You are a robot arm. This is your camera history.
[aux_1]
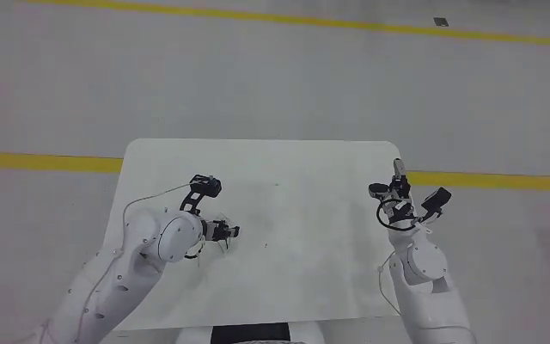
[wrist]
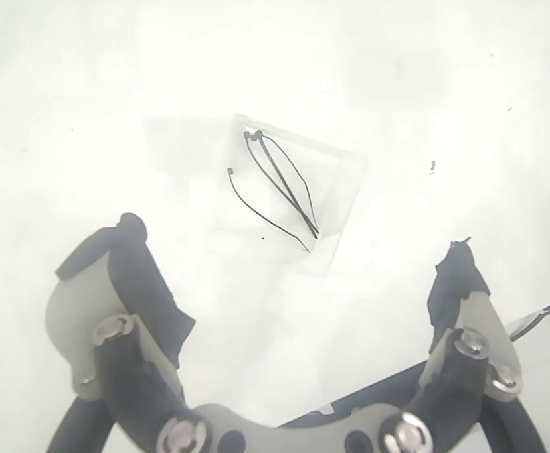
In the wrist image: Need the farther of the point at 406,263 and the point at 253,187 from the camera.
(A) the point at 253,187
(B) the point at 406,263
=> B
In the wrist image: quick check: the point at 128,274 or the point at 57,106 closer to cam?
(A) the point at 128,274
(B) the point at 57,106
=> A
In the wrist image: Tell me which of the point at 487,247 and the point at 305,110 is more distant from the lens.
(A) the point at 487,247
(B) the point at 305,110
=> A
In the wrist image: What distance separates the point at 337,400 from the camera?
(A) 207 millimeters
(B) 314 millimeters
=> B
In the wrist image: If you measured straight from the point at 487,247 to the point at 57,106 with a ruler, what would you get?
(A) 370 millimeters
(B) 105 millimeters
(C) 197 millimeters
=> A
